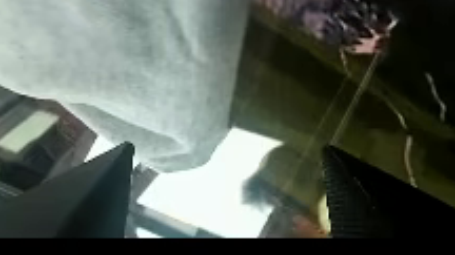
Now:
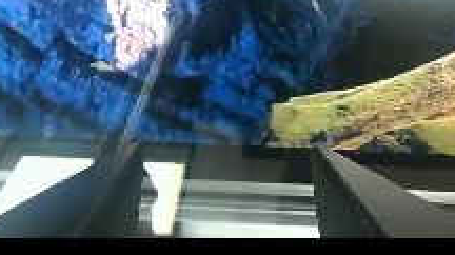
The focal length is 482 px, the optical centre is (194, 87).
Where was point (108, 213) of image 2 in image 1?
on the gripper
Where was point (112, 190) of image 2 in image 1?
on the gripper
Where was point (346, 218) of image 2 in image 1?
on the gripper
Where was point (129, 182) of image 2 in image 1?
on the gripper
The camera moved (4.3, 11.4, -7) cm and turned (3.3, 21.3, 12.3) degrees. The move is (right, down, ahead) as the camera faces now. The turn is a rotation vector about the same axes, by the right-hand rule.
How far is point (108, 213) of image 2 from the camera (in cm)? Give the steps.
In image 1: it moves with the camera, so can't triangulate
Depth by eye ≈ 13.2 cm
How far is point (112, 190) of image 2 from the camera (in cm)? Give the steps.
In image 1: it moves with the camera, so can't triangulate
Depth by eye ≈ 13.4 cm
